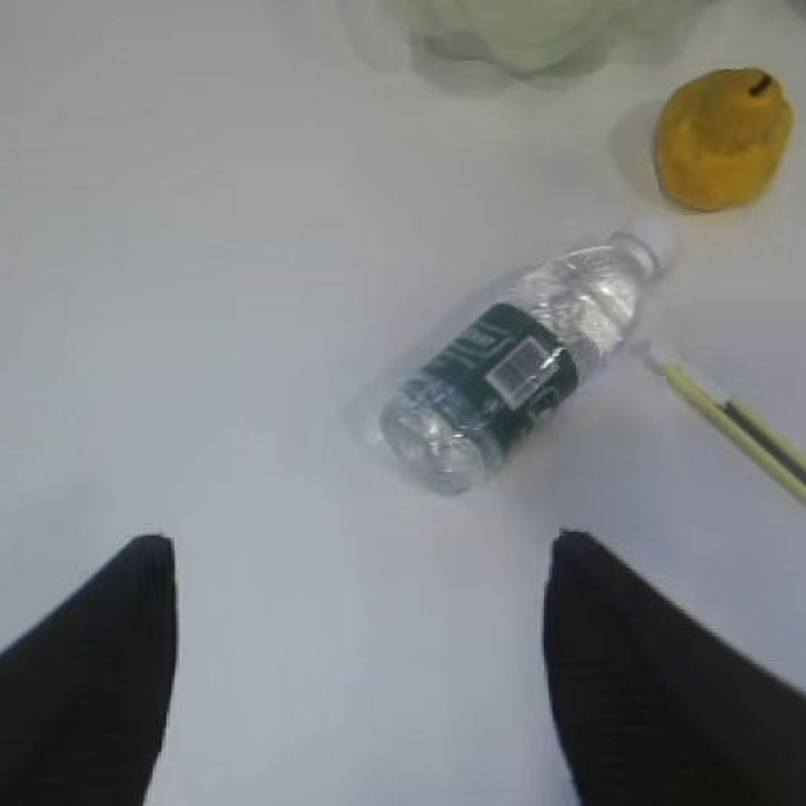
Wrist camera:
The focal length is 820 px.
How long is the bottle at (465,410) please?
18.3 centimetres

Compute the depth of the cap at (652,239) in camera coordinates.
42.4 centimetres

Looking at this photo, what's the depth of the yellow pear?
41.8 centimetres

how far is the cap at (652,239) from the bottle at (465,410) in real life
14.1 centimetres

